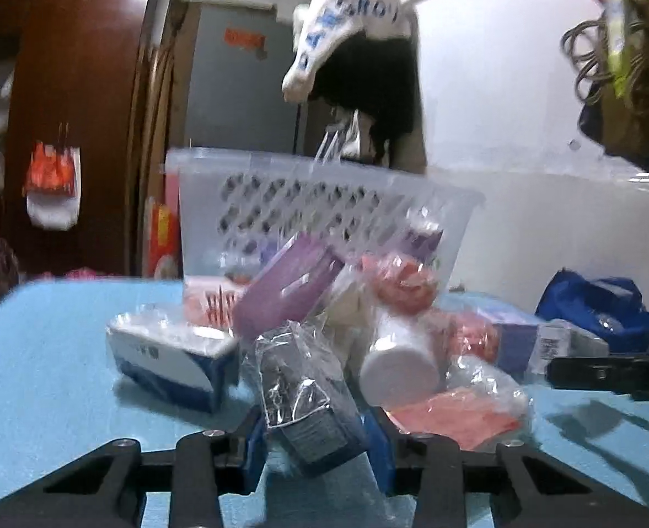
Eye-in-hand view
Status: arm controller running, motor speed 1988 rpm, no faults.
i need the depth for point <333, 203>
About 32.5 cm from the camera.
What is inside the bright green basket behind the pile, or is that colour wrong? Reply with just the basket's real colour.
White
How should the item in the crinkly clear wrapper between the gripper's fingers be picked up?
Close the fingers gently on its sides so the thin plastic doesn't tear or slip.
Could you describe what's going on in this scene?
A two-fingered gripper is reaching toward a heap of small packaged goods on a cloth-covered surface. A translucent plastic basket with holes in its side stands behind the heap. Further back there are a pale wall, a dark wooden panel and some hanging items.
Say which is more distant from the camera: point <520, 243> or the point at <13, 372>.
Point <520, 243> is the farther one.
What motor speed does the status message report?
The reported motor speed is 1988 rpm.
